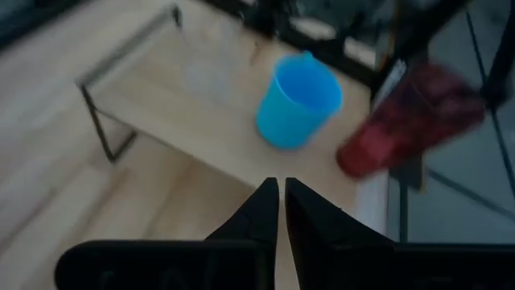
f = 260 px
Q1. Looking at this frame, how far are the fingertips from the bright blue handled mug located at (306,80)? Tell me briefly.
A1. Around 26.0 centimeters, I'd say.

